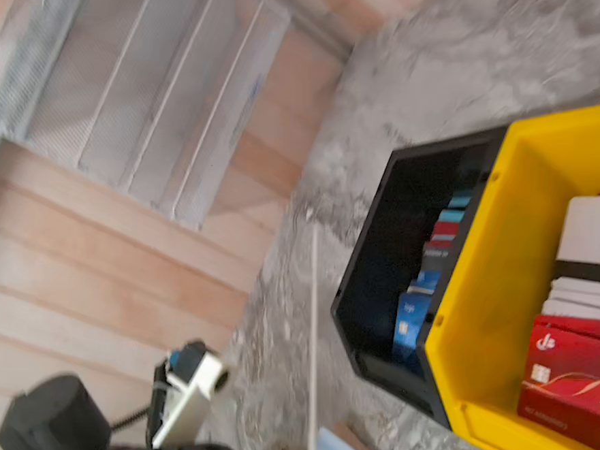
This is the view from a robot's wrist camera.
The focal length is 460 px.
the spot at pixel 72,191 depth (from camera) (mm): 692
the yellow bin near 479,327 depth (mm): 268
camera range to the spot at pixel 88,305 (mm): 711
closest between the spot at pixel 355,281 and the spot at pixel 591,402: spot at pixel 591,402
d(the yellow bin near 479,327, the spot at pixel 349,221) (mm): 339
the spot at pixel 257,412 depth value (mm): 589
